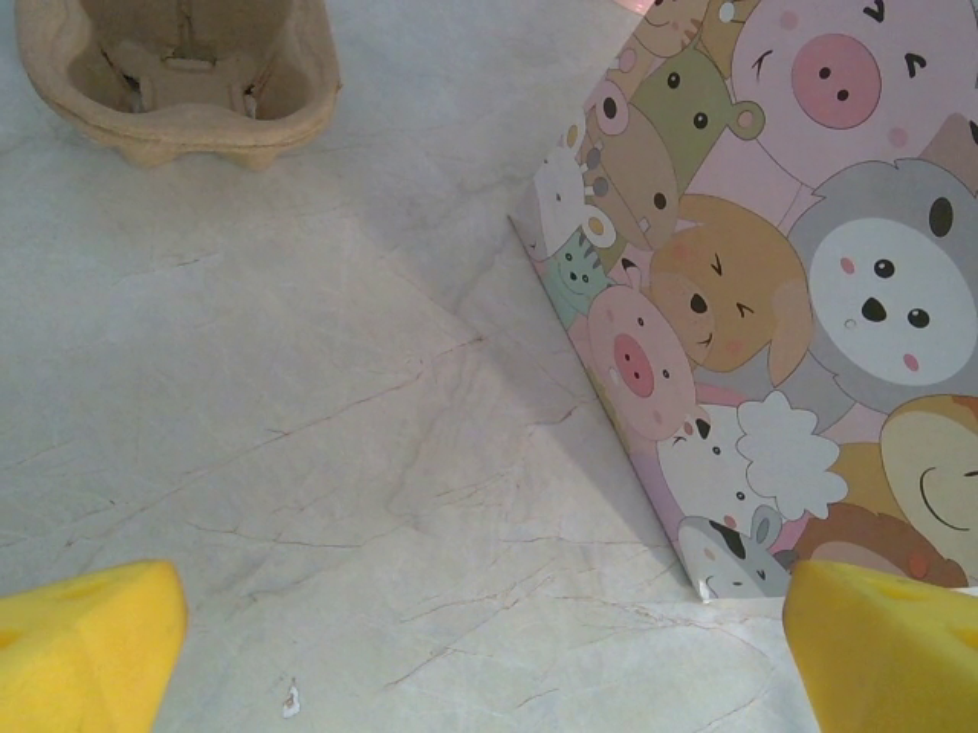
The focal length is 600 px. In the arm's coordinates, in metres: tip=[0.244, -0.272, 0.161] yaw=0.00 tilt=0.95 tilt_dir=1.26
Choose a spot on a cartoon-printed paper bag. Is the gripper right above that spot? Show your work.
Cartoon-printed paper bag: at (749, 220)
Going straight down, the gripper lands at: (324, 624)
Error right in the picture ≈ 0.101 m
Error up in the picture ≈ 0.115 m
Picture right, in the arm's axes = (cos(yaw), sin(yaw)) = (cos(0.00), sin(0.00)) = (1.000, 0.000)
Picture up, in the arm's axes = (-sin(yaw), cos(yaw)) = (0.000, 1.000)
Move = error right × picture right + error up × picture up = 0.101 × (1.000, 0.000) + 0.115 × (0.000, 1.000) = (0.101, 0.115) m
Target = tip + move = (0.244, -0.272) + (0.101, 0.115) = (0.345, -0.157) m
Distance to move = √(0.101² + 0.115²) = 0.153 m
Lined up (within 0.02 m)? 0.153 ≥ 0.02, so no
